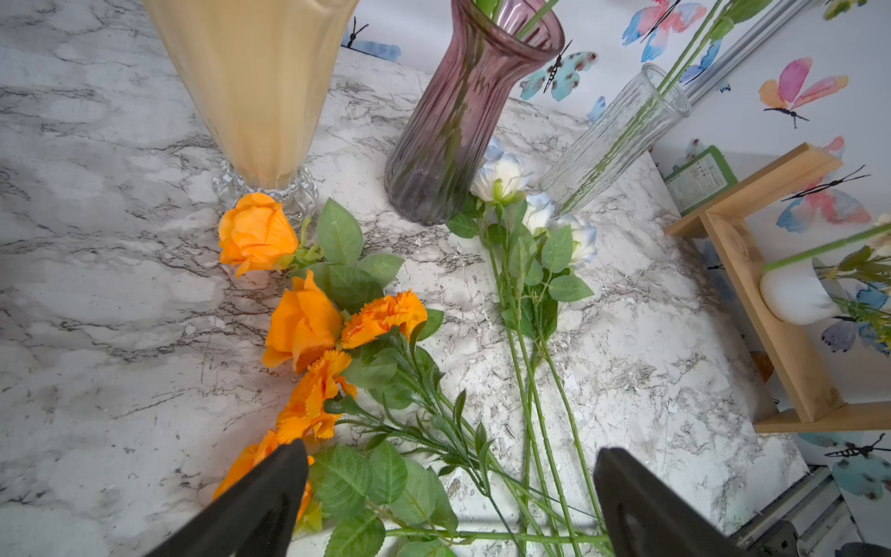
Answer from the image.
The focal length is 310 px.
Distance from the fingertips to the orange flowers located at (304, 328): 18.8 cm.
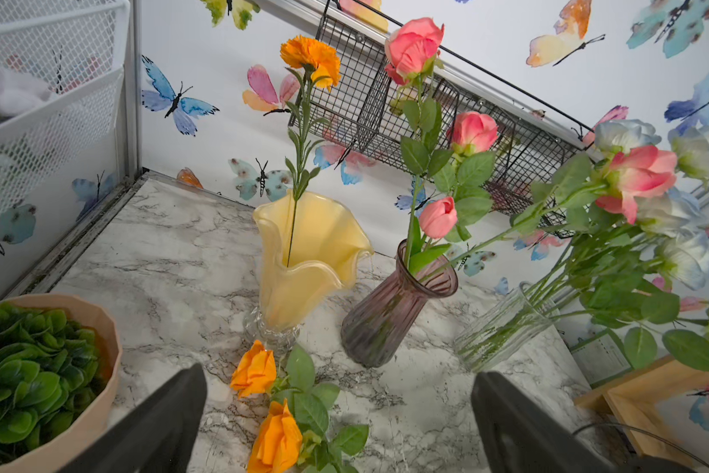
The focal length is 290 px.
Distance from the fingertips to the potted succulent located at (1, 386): 30.2 cm.
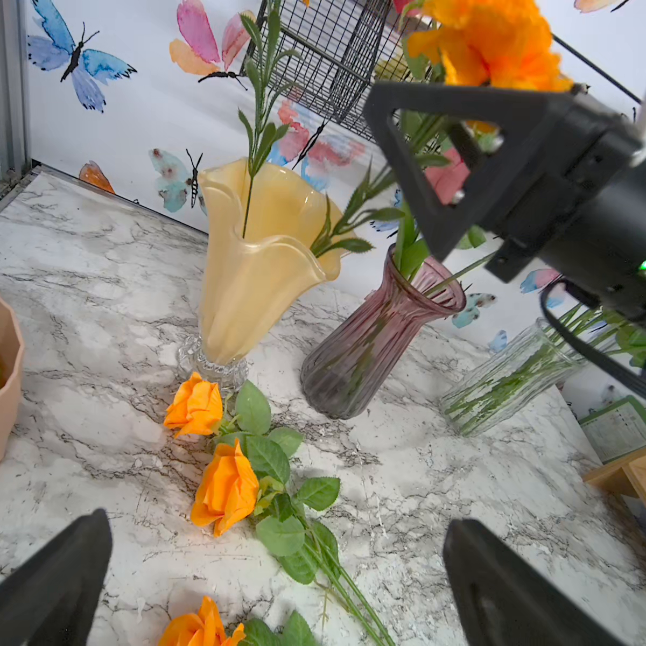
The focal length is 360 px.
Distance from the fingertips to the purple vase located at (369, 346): 34.0 cm.
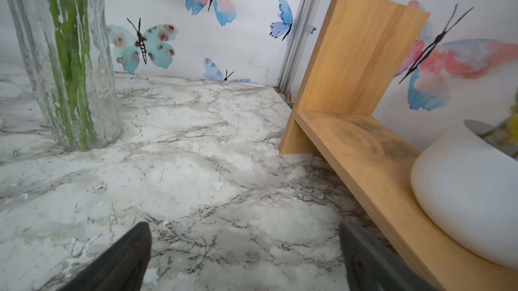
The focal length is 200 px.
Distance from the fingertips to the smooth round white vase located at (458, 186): 17.1 cm.
